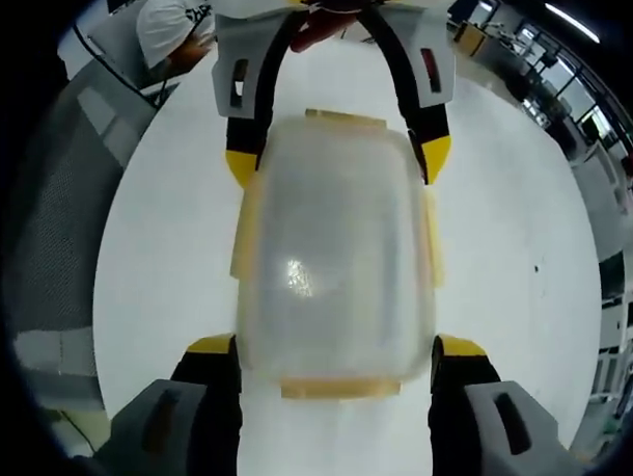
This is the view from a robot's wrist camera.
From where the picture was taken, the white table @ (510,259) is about 20.0 cm away.
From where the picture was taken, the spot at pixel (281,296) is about 15.5 cm away.
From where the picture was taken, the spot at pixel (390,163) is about 18.7 cm away.
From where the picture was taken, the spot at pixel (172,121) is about 22.9 cm away.
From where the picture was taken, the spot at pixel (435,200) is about 21.3 cm away.
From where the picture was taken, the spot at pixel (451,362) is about 6.9 cm away.
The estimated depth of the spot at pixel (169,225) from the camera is 18.3 cm.
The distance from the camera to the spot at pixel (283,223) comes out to 17.1 cm.
